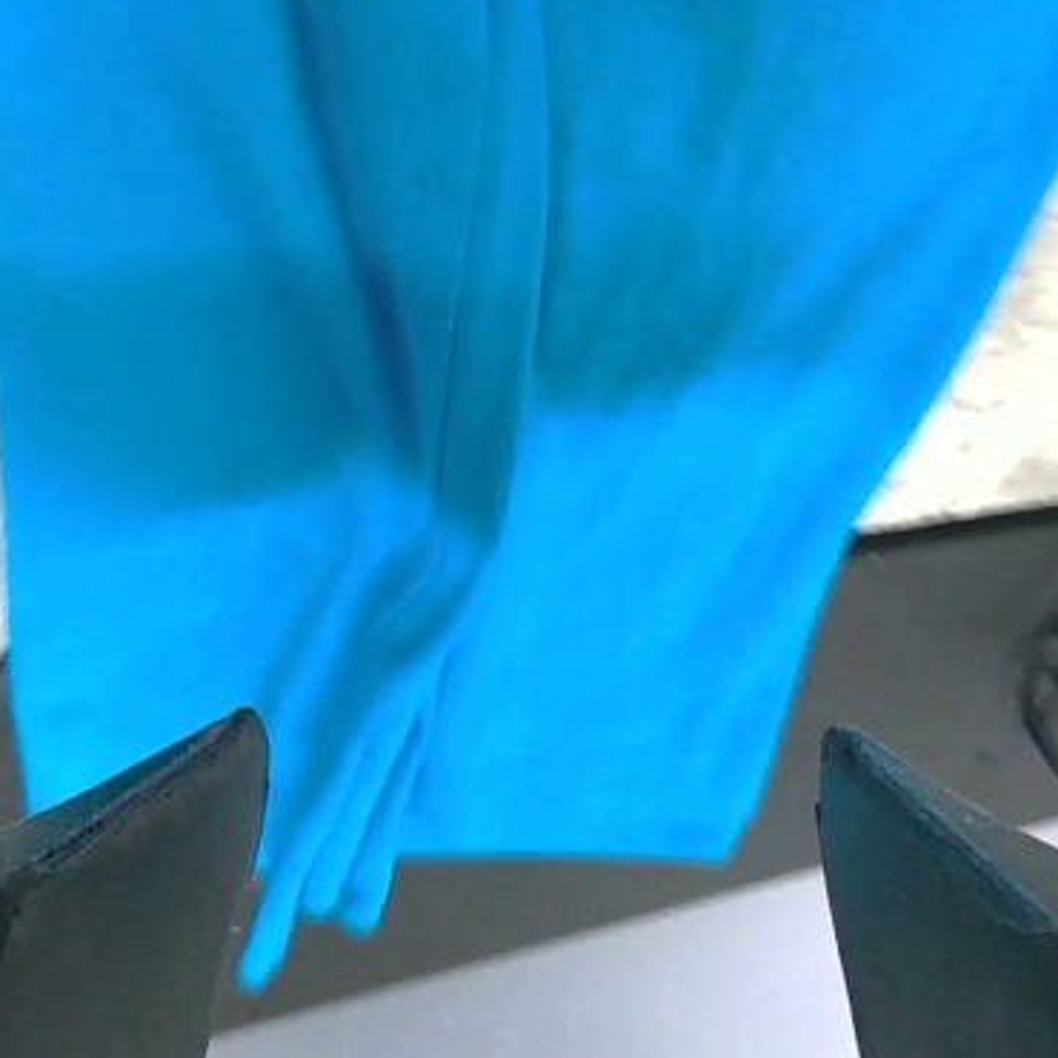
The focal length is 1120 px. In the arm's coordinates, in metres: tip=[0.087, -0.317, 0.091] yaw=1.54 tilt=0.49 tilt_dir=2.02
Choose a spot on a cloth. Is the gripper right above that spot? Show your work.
Cloth: pixel (481, 293)
Where the gripper would land: (375, 479)
Gap right in the image ≈ 0.020 m
Gap up in the image ≈ 0.034 m
Image right, in the arm's axes = (cos(yaw), sin(yaw)) = (cos(1.54), sin(1.54)) = (0.031, 1.000)
Image up, in the arm's axes = (-sin(yaw), cos(yaw)) = (-1.000, 0.031)
Move = gap right · image right + gap up · image up = 0.020 · (0.031, 1.000) + 0.034 · (-1.000, 0.031) = (-0.033, 0.021) m
Goal = tip + move = (0.087, -0.317) + (-0.033, 0.021) = (0.054, -0.296) m
Distance to move = √((-0.033)² + 0.021²) = 0.039 m
Lined up (within 0.02 m)? 0.039 ≥ 0.02, so no
